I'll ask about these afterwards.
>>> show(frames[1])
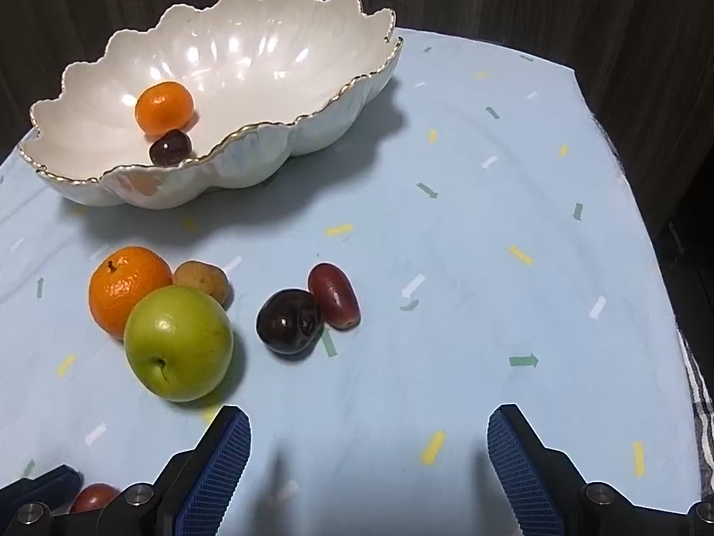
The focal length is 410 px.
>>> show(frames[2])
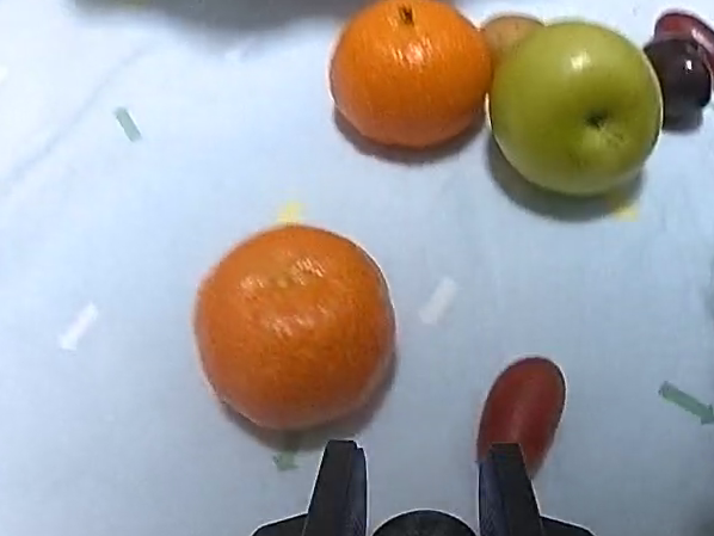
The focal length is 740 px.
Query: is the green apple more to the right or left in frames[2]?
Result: right
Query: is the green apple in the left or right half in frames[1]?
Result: left
